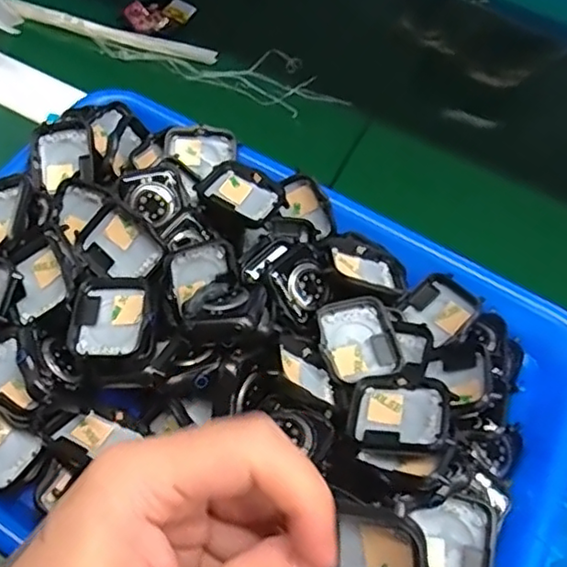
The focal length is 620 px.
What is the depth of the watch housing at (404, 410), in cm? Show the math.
Opposite edges: (348, 416), (449, 416)
Physical span: about 4.6 cm
Span in the image = 449 - 348 = 101 px
Distance = focal length * physical span / span in the image = 620 * 4.6 / 101 = 28.2 cm
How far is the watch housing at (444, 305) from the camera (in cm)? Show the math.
Opposite edges: (414, 287), (465, 331)
Physical span: about 3.6 cm
Span in the image = sqrt((465 - 414)^2 + (331 - 287)^2) = 67 px
Distance = focal length * physical span / span in the image = 620 * 3.6 / 67 = 33.3 cm
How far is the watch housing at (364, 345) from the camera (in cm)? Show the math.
Opposite edges: (345, 300), (364, 378)
Physical span: about 4.1 cm
Span in the image = sqrt((364 - 345)^2 + (378 - 300)^2) = 80 px
Distance = focal length * physical span / span in the image = 620 * 4.1 / 80 = 31.8 cm
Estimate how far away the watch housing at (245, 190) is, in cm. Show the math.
Opposite edges: (204, 179), (277, 210)
Physical span: about 4.5 cm
Span in the image = sqrt((277 - 204)^2 + (210 - 179)^2) = 79 px
Distance = focal length * physical span / span in the image = 620 * 4.5 / 79 = 35.3 cm
